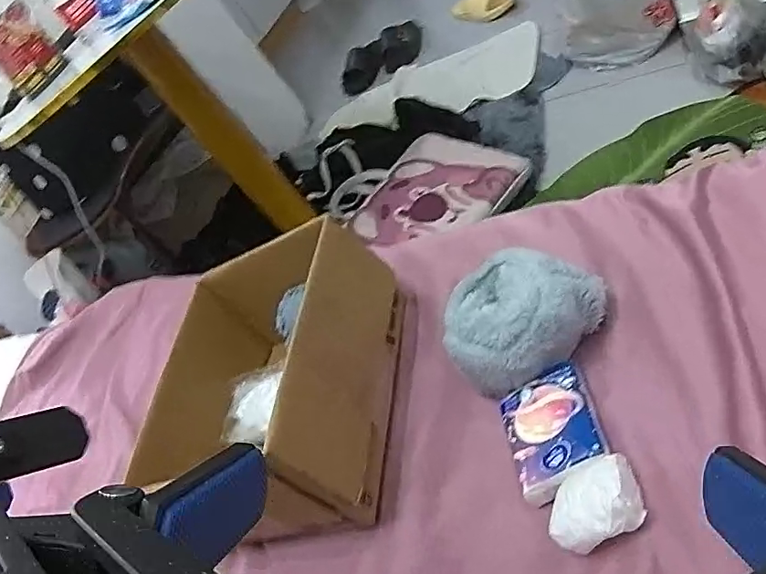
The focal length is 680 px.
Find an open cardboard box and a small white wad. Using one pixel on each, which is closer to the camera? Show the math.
Open cardboard box: pixel (339, 403), depth ≈ 41.0 cm
Small white wad: pixel (596, 500), depth ≈ 32.2 cm
Depths: 32.2 < 41.0
Closer: small white wad
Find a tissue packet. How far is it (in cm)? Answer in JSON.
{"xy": [551, 431], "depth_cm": 37.3}
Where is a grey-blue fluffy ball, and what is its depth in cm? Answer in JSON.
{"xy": [521, 327], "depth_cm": 38.3}
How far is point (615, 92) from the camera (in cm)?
136.1
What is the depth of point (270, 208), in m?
1.248
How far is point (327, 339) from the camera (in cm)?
42.3
